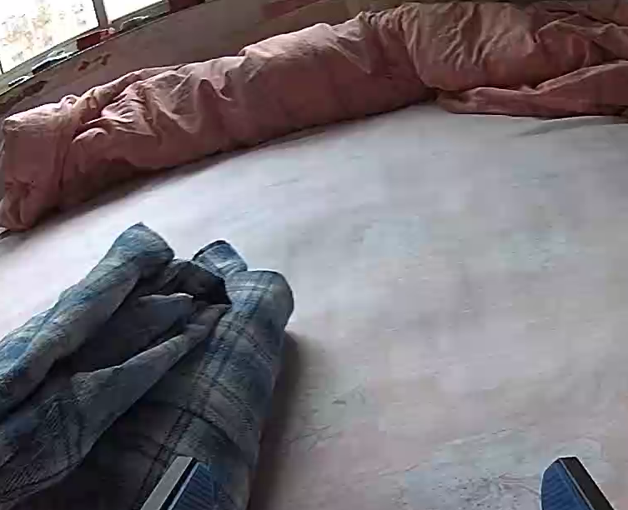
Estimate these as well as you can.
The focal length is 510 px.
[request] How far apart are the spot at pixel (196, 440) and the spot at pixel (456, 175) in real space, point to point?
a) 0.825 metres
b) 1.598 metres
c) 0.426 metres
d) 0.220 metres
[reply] c
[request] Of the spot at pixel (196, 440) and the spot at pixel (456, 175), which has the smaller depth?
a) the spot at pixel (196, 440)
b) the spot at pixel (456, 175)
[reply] a
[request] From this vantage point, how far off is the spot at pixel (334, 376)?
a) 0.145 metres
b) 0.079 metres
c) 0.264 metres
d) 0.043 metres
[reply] c
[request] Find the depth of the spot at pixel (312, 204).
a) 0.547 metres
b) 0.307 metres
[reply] a
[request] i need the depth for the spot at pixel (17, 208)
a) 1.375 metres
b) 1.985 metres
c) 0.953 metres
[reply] c
